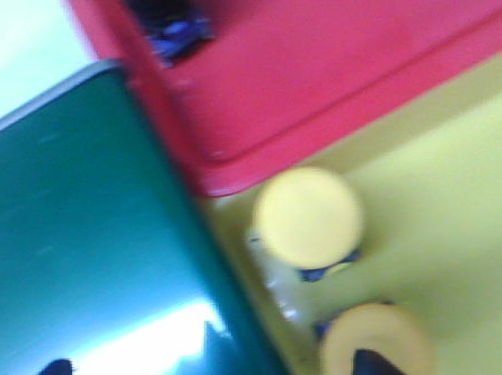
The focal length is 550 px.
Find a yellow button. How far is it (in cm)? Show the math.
Position in the image: (307, 211)
Opposite edges: (284, 172), (333, 264)
Span in pixels = sqrt((333 - 284)**2 + (264 - 172)**2) = 104 px
True span ~ 3.8 cm
Depth = focal length * true span / span in pixels = 550 * 3.8 / 104 = 20.1 cm
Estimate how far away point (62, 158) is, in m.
0.228
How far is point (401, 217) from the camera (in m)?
0.271
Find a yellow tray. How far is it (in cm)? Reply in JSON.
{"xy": [463, 177], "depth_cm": 26.7}
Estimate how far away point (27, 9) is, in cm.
31.5
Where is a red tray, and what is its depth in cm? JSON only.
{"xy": [301, 67], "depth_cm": 28.3}
